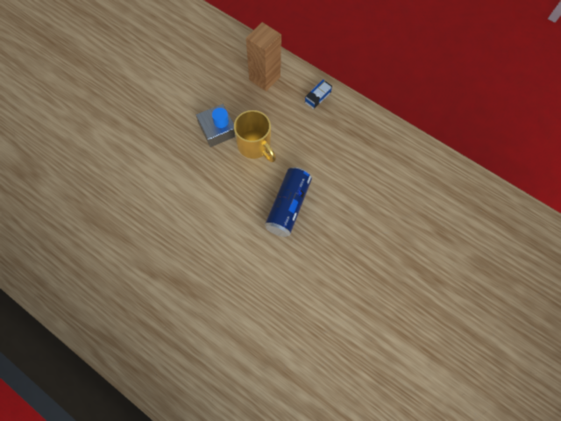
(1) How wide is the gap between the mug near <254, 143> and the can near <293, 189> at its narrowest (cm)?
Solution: 3.1 cm
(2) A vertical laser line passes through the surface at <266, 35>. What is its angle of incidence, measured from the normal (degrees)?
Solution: 0°
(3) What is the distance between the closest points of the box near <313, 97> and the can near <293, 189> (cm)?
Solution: 17.0 cm
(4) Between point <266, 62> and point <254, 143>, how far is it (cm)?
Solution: 17.8 cm
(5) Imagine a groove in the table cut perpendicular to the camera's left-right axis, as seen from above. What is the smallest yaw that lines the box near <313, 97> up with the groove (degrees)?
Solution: 39°
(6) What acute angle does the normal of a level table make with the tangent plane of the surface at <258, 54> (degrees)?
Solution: 0°
